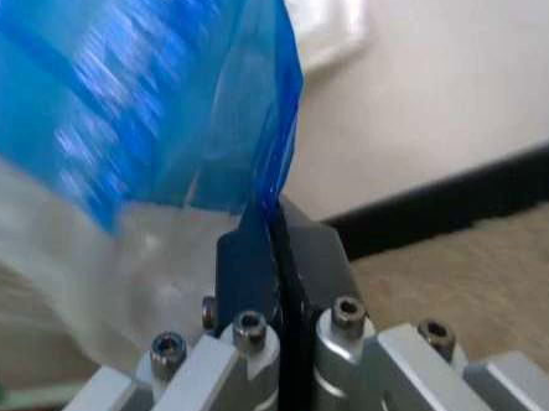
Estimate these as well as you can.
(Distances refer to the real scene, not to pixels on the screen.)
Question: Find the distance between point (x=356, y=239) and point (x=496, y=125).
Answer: around 16.9 centimetres

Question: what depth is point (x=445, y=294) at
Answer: around 40.7 centimetres

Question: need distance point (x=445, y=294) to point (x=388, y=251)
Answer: around 9.5 centimetres

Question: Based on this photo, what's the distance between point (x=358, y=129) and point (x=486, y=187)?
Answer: around 13.6 centimetres

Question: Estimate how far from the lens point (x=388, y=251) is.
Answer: around 49.4 centimetres

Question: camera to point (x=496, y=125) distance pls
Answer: around 42.3 centimetres

